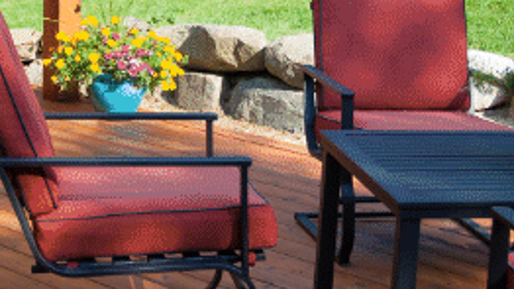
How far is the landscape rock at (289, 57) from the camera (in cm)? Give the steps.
Edge pixels: (292, 34), (292, 88)
Physical size: about 29.3 cm
Size in pixels = 88 - 34 = 54 px
Focal length: about 1280 px
Distance from the camera = focal length * physical size / size in pixels = 1280 * 29.3 / 54 = 694.5 cm
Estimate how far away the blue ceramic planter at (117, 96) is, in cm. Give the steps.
Edge pixels: (88, 88), (141, 103)
Physical size: about 26.7 cm
Size in pixels = sqrt((141 - 88)^2 + (103 - 88)^2) = 55 px
Distance from the camera = focal length * physical size / size in pixels = 1280 * 26.7 / 55 = 621.4 cm
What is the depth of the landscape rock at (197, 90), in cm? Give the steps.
Edge pixels: (163, 95), (226, 102)
Physical size: about 36.5 cm
Size in pixels = sqrt((226 - 163)^2 + (102 - 95)^2) = 63 px
Distance from the camera = focal length * physical size / size in pixels = 1280 * 36.5 / 63 = 741.6 cm
